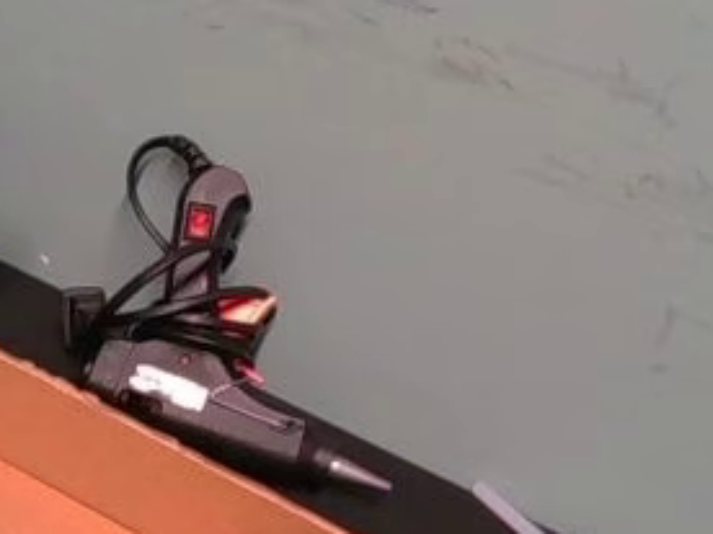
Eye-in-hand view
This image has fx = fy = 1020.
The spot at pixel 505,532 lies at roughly 41.6 centimetres from the camera.
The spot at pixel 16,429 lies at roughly 34.4 centimetres from the camera.
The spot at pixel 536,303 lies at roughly 39.8 centimetres from the camera.
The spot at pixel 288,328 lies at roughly 43.7 centimetres from the camera.
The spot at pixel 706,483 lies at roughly 39.9 centimetres from the camera.
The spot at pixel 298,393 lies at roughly 44.6 centimetres from the camera.
